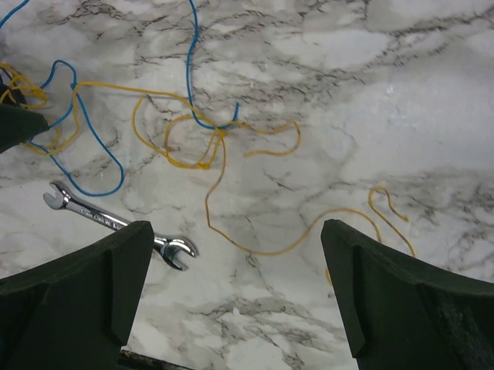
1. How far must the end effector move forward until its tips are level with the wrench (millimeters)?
47
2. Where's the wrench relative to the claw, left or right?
left
